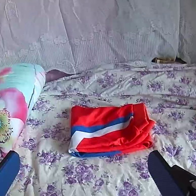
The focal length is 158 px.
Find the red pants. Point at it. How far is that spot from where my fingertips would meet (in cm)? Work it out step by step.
Where the fingertips would meet: at (83, 150), depth ≈ 13.1 cm
Red pants: at (111, 129), depth ≈ 41.2 cm
Forward = object depth − fingertip depth = 41.2 − 13.1 = 28.1 cm
Right of the fingertips ≈ 7.5 cm
Down from the fingertips ≈ 1.8 cm
Straight-line distance = √(forward² + right² + down²) = √(28.1² + 7.5² + 1.8²) = 29.1 cm
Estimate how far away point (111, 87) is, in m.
0.57
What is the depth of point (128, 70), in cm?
58.3
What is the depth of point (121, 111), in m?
0.44
